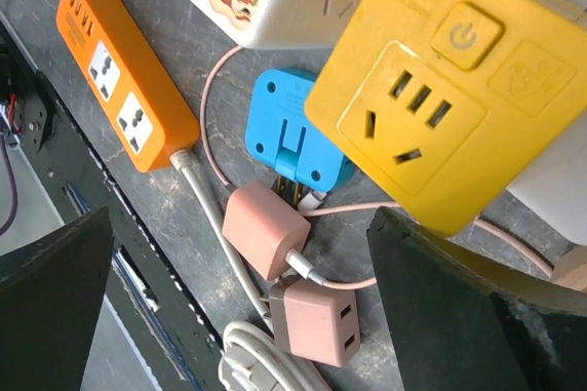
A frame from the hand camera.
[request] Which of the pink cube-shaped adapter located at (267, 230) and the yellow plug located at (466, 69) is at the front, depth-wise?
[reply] The yellow plug is closer to the camera.
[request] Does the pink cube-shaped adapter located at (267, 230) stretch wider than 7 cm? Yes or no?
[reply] No
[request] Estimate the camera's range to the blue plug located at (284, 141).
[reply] Approximately 24.1 cm.
